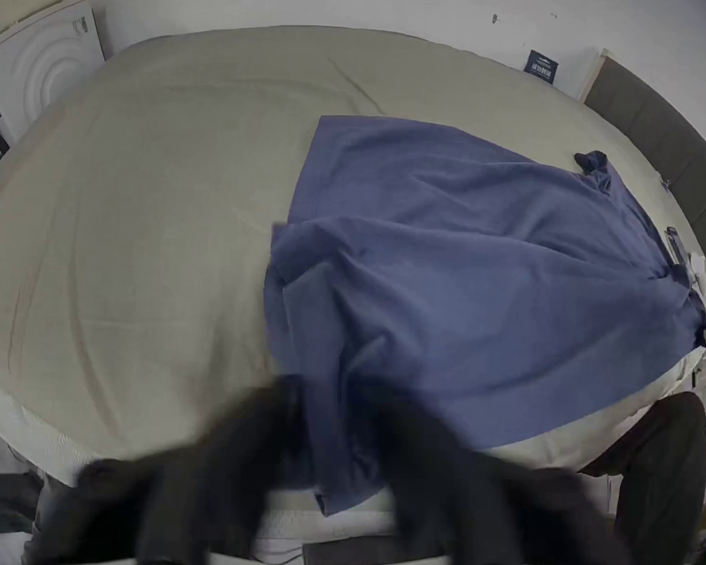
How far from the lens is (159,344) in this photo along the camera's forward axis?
5.49 inches

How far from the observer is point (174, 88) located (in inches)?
11.31

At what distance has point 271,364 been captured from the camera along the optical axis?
0.146 metres

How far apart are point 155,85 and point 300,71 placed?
0.874 ft

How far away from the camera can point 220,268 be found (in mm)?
168

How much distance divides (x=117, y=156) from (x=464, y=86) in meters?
0.595

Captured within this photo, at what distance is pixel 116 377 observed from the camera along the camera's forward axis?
0.124 m

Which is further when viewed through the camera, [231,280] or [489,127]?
[489,127]

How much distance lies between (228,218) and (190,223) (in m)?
0.032

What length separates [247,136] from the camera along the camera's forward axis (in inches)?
9.20

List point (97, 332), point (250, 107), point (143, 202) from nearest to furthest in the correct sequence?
point (97, 332), point (143, 202), point (250, 107)

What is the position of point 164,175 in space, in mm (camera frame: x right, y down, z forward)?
(-177, -100, 200)

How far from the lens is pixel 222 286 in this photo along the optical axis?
0.532 ft

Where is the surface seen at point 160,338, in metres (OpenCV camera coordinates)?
(-0.121, 0.037, 0.141)

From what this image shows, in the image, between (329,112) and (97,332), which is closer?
(97,332)

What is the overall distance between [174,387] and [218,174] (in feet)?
0.581

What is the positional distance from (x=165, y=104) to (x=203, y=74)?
0.114 m

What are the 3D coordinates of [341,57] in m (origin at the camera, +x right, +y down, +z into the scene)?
(-0.013, -0.430, 0.400)

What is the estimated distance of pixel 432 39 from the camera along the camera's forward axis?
73.3 centimetres

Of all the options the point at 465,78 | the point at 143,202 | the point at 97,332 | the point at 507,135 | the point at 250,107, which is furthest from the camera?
the point at 465,78

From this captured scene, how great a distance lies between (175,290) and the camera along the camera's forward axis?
156 mm

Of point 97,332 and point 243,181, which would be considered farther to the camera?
point 243,181

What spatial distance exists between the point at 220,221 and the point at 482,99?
496 millimetres
